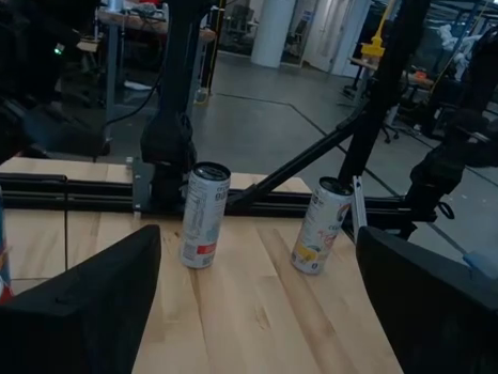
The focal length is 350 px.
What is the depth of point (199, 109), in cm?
399.6
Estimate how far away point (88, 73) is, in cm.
347.8
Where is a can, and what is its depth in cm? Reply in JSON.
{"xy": [211, 175], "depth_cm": 46.9}
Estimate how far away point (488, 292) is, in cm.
6.6
